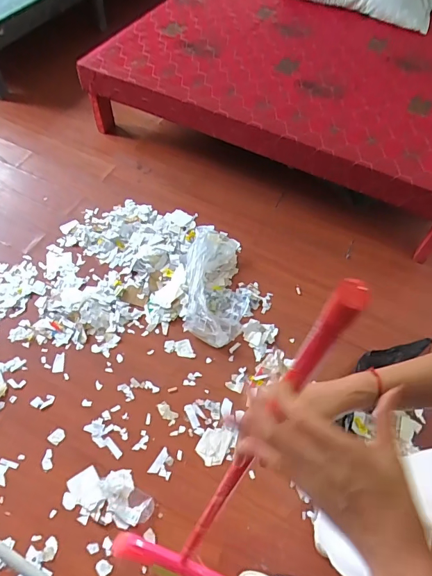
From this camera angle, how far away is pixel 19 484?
1173 mm

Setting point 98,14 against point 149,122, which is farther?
point 98,14

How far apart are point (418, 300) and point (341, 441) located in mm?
1602

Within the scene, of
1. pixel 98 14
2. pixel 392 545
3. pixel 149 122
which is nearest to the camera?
pixel 392 545

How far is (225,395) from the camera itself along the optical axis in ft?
4.41

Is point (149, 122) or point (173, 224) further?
point (149, 122)

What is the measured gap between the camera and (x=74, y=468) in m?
1.20

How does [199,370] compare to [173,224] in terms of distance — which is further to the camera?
[173,224]

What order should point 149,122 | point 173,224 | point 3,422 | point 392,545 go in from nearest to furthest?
1. point 392,545
2. point 3,422
3. point 173,224
4. point 149,122

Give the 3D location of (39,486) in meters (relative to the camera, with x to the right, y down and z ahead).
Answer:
(-0.512, 0.578, 1.175)

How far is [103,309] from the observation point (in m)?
1.45

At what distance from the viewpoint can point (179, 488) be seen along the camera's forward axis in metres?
1.18

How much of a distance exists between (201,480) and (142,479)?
0.18 metres

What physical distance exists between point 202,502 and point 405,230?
121.0cm

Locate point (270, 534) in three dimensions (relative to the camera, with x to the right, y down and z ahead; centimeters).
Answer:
(15.0, 68.1, 111.5)

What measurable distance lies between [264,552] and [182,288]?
2.797ft

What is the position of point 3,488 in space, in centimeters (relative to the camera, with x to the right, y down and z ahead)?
(-61.1, 57.7, 116.1)

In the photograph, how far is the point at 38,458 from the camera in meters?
1.22

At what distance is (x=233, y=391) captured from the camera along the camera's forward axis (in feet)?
4.42

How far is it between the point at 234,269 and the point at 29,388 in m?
0.84

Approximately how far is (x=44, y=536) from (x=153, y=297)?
0.79 m

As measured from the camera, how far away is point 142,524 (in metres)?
1.12

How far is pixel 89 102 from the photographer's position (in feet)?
5.96
